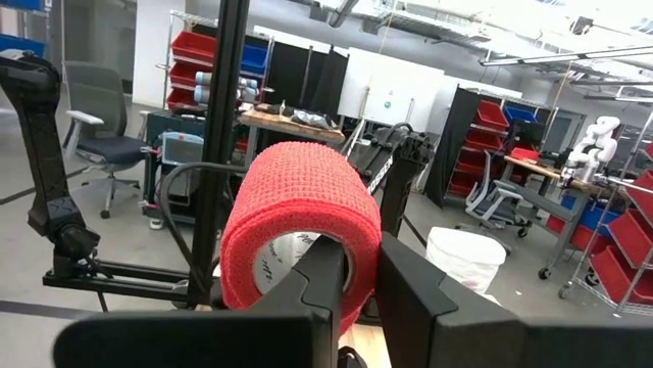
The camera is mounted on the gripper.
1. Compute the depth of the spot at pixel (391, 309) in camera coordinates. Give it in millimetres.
82mm
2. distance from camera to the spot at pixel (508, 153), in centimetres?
404.3cm
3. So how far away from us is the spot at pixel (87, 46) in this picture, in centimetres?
435.8cm
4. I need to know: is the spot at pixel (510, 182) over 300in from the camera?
nope
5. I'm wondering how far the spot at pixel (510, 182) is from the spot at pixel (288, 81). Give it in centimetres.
300.0cm
